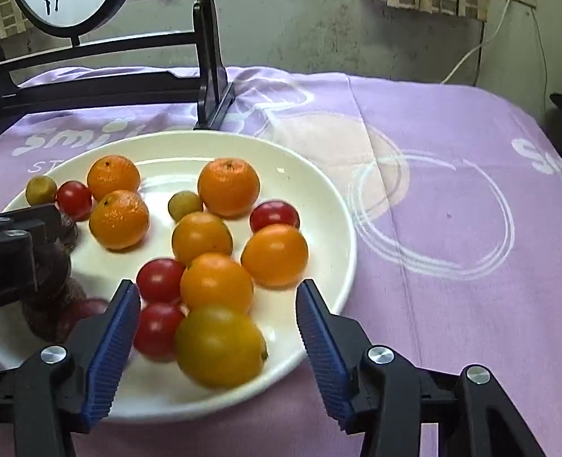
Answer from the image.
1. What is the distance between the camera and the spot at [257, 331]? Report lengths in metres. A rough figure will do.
That's 0.15m.
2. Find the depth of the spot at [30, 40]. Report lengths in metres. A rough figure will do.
0.84m or so.
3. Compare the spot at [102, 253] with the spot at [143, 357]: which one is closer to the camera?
The spot at [143, 357] is nearer.
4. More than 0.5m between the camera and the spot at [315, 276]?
No
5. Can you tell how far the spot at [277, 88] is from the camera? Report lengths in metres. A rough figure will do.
About 0.43m from the camera.
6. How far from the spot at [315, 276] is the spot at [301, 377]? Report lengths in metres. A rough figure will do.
About 0.06m.
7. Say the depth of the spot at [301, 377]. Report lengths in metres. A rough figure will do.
I'd estimate 0.17m.
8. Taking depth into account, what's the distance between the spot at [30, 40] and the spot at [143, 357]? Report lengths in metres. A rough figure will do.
approx 1.25m
